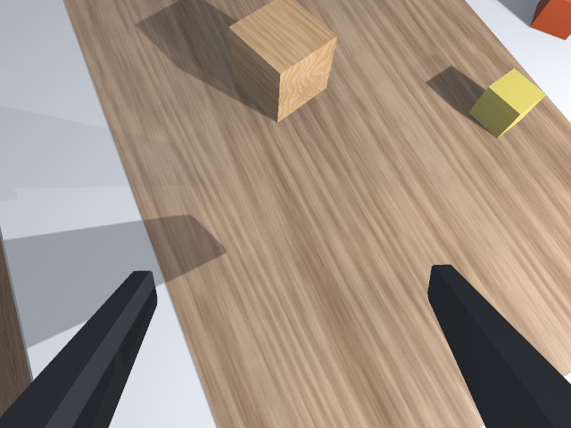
Query: Now find how far the cube @ (x=281, y=56) is from the spot at (x=331, y=282).
Result: 12.8 centimeters
Query: Find the depth of the cube @ (x=281, y=56).
Result: 21.9 centimeters
Query: Less than 17 centimeters between the lens and the block @ (x=506, y=102)?
Result: no
